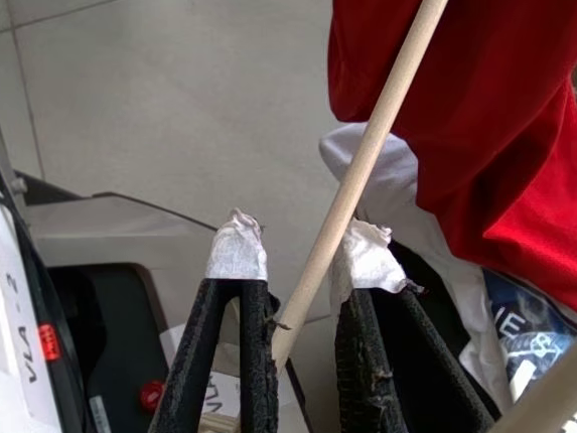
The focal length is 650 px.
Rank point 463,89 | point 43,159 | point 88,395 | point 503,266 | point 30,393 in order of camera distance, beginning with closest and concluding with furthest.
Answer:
point 30,393 → point 463,89 → point 503,266 → point 88,395 → point 43,159

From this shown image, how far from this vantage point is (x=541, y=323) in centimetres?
49.0

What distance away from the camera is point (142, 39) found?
3.460 ft

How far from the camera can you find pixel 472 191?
0.47m

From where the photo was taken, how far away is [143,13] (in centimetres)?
107.5

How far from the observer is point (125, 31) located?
3.482 ft

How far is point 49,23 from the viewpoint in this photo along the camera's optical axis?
107.4cm

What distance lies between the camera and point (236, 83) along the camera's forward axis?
101.7 cm

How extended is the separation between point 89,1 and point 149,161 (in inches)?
12.78

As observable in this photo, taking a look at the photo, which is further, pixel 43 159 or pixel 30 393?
pixel 43 159

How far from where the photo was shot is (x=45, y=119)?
3.285 feet

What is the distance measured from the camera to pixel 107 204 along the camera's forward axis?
0.67m

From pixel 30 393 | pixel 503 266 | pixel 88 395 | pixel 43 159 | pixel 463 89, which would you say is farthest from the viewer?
pixel 43 159

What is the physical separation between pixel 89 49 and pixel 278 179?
386 millimetres

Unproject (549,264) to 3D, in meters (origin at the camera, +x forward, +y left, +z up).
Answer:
(0.475, -0.183, -0.034)

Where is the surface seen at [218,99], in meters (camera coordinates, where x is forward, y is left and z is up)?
(1.007, 0.109, 0.178)

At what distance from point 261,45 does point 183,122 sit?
17.6cm

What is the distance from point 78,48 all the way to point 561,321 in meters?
0.85

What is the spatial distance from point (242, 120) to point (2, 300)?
711 millimetres

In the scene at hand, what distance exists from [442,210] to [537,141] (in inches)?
3.02

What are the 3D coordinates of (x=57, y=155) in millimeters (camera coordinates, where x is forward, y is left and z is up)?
(976, 349, 92)

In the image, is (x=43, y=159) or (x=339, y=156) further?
(x=43, y=159)

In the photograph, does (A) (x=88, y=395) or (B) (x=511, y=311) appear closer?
(B) (x=511, y=311)
